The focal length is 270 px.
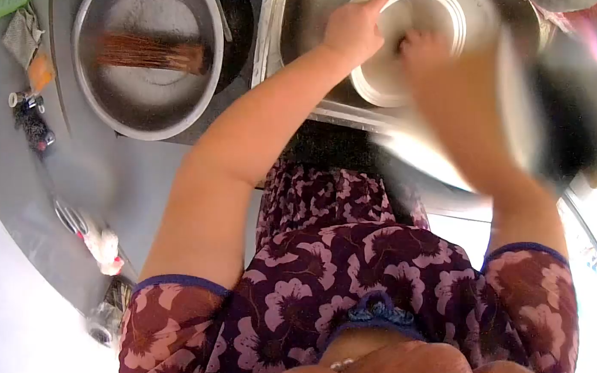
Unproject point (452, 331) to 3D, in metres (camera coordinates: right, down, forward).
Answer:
(0.109, 0.107, 0.147)

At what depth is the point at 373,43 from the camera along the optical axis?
11.51 inches

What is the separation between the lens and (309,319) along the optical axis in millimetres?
188

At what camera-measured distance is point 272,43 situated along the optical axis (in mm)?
360

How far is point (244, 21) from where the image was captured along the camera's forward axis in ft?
1.239

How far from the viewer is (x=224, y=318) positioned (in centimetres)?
16.3

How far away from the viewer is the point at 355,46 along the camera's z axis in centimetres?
28.4

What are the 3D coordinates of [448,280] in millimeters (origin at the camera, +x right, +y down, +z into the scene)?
(122, 79, 182)

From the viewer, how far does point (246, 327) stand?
0.164 meters

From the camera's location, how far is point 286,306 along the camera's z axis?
188 millimetres

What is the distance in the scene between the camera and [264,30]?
0.345 m
